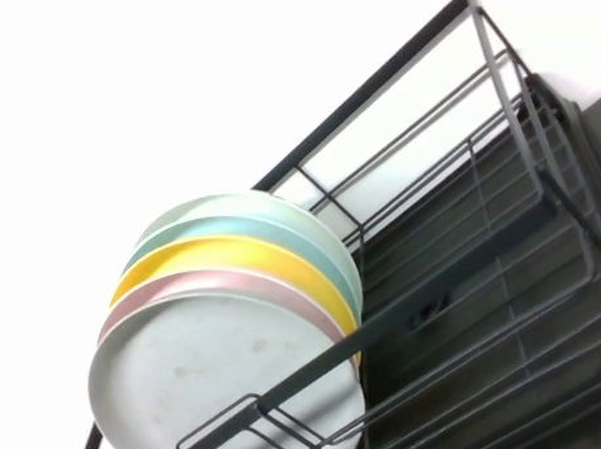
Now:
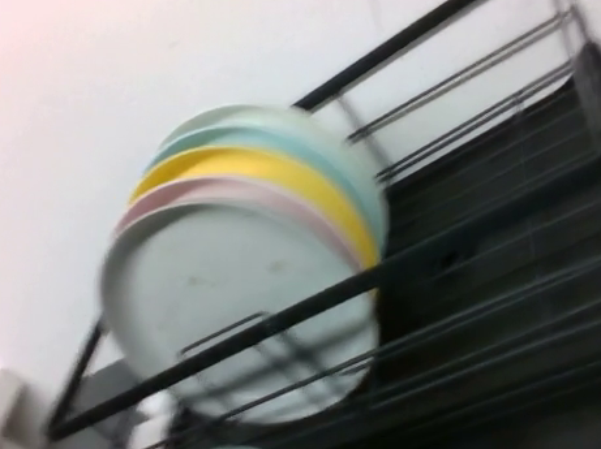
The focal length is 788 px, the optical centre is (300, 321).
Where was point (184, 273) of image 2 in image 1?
[170, 366]
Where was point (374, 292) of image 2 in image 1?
[357, 356]
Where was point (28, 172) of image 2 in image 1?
[10, 285]
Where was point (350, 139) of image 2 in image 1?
[316, 207]
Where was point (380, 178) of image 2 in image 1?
[350, 239]
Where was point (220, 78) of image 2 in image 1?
[182, 169]
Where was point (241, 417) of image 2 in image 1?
out of view
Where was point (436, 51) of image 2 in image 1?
[383, 113]
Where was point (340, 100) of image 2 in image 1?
[302, 171]
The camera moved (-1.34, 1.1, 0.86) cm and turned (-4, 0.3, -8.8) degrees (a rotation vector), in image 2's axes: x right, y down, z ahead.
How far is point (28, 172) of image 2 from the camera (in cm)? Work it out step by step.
Match in image 1: (10, 285)
Lens distortion: small
With the camera's turn undone = (10, 285) rotated by (4, -0.3, 8.8) degrees = (16, 185)
Disparity in y = 185 - 172 = 13 px
Pixels from centre = 185 - 321 = -136 px
Depth = (focal length * move down - pixels from centre * move ahead) / disparity = (788 * 1.1 - (-136) * 0.86) / 13 = (866.8 - (-116.96)) / 13 = 983.76 / 13 = 75.7 cm
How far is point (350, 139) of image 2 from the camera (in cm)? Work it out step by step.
Match in image 1: (316, 207)
Lens distortion: small
With the camera's turn undone = (316, 207) rotated by (4, -0.3, 8.8) degrees = (334, 154)
Disparity in x = 334 - 350 = -16 px
Pixels from centre = 334 - 300 = 34 px
Depth = (focal length * move right - pixels from centre * move ahead) / disparity = (788 * (-1.34) - 34 * 0.86) / (-16) = (-1055.92 - 29.24) / (-16) = -1085.16 / (-16) = 67.8 cm
